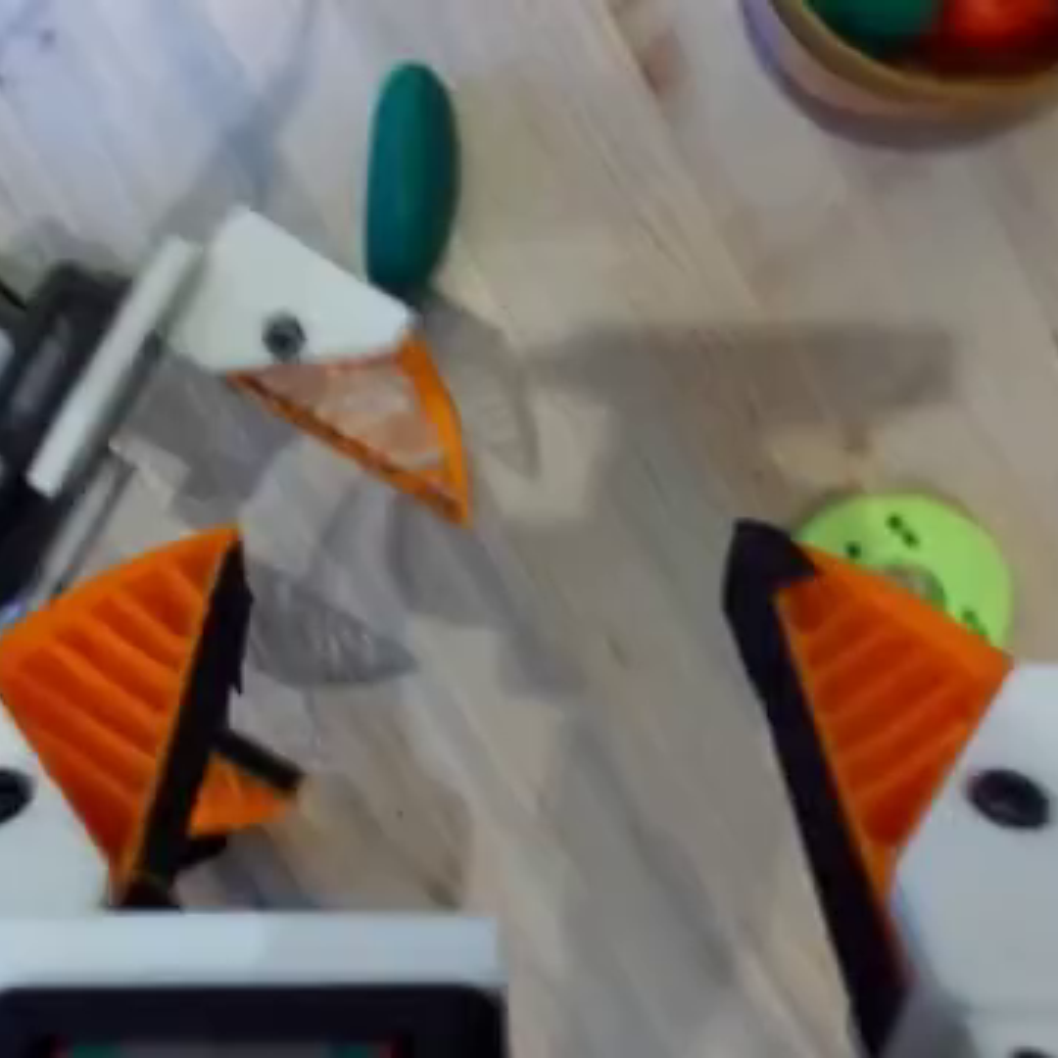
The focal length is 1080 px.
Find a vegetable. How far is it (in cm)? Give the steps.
Location: (412, 177)
Edges: (365, 183), (456, 183)
Size in pixels = 456 − 365 = 91 px
Real size ≈ 3.5 cm
Distance from the camera = focal length × real size ÷ size in pixels = 1080 × 3.5 ÷ 91 = 41.5 cm
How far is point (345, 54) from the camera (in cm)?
42.7
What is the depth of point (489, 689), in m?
0.47
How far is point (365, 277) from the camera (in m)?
0.42
